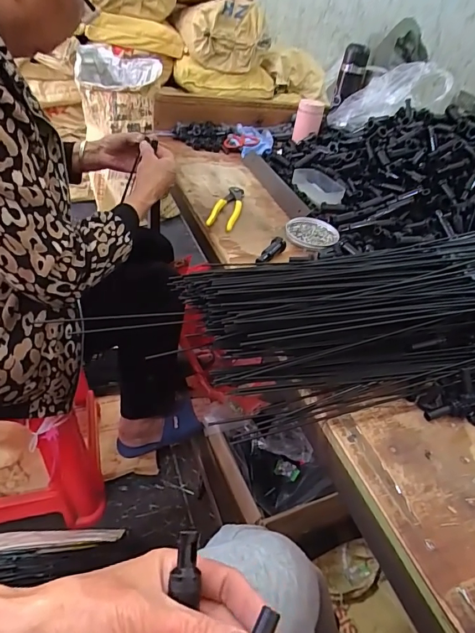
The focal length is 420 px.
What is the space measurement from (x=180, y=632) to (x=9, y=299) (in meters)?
0.550

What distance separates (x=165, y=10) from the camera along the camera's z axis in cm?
191.1

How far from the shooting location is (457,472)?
1.280 ft

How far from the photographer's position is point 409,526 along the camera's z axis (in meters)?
0.343

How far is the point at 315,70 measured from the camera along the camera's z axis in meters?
2.033

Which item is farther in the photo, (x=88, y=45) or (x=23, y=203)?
(x=88, y=45)

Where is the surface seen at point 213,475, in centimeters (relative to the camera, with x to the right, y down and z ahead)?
(-5.7, 37.7, 99.1)

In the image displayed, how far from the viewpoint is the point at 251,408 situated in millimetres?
914

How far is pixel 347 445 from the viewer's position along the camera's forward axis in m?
0.400

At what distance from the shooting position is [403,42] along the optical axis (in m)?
2.241

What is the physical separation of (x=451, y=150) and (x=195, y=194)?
0.488 m

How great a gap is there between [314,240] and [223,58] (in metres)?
1.589

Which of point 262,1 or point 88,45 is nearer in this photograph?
point 88,45

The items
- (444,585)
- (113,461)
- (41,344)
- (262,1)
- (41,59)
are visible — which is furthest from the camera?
(262,1)

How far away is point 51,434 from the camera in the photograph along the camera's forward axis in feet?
2.652

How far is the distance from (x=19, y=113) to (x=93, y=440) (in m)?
0.917

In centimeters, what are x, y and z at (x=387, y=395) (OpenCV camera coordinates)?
(16.1, 8.5, 44.7)

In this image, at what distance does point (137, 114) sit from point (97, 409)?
120.6 centimetres

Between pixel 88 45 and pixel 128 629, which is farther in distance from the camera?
pixel 88 45

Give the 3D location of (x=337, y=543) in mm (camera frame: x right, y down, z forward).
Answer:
(248, 563, 1036)

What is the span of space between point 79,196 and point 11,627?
220.5 cm

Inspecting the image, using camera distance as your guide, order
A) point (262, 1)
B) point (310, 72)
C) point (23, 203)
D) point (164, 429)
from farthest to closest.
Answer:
1. point (262, 1)
2. point (310, 72)
3. point (164, 429)
4. point (23, 203)

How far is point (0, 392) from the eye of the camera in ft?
2.152
